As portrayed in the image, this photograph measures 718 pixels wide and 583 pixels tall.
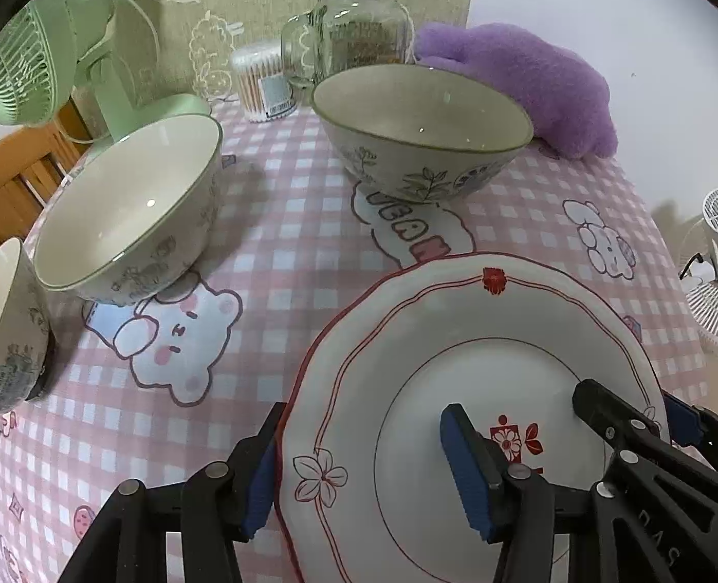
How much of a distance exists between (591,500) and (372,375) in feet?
0.29

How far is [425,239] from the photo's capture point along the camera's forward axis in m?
0.18

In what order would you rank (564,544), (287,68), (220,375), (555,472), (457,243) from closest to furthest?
(564,544)
(555,472)
(220,375)
(457,243)
(287,68)

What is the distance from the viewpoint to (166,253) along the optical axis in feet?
0.39

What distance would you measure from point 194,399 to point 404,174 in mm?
149

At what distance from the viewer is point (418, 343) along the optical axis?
12.5 cm

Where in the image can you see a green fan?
(46, 45)

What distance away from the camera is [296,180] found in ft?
0.70

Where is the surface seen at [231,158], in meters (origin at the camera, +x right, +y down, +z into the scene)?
(-0.106, -0.113, 0.233)

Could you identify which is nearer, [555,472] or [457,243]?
[555,472]

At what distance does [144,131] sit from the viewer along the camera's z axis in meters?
0.15

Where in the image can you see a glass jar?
(360, 25)

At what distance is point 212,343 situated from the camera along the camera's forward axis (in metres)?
0.15

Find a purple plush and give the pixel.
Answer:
(529, 87)

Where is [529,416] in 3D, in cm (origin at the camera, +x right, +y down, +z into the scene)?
(7.7, 5.4, 11.9)

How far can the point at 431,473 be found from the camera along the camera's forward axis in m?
0.11

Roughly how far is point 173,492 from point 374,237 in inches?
6.30

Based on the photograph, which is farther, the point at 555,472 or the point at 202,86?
the point at 202,86

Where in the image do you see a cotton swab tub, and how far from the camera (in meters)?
(262, 81), 0.228 meters

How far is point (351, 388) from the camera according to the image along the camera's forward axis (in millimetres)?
109

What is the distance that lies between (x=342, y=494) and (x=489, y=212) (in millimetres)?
188

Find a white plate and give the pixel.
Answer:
[447, 359]
